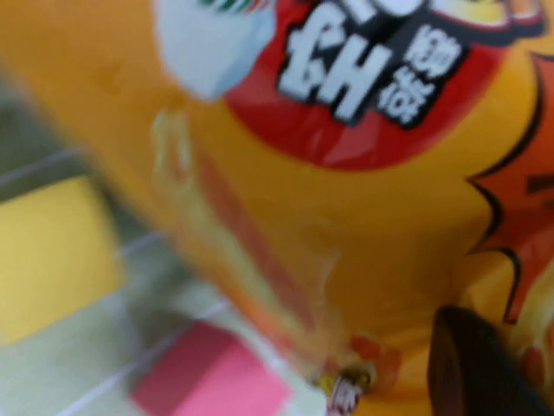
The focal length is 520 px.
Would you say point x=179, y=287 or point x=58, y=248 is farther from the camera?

point x=179, y=287

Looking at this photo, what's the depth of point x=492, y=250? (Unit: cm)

10.0 cm

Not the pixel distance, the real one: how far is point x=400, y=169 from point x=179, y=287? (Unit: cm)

14.8 cm

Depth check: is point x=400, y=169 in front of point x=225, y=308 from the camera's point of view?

yes

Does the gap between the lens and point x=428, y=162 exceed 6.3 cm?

yes

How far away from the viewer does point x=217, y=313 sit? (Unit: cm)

23.5 cm

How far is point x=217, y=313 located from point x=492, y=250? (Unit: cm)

15.5 cm

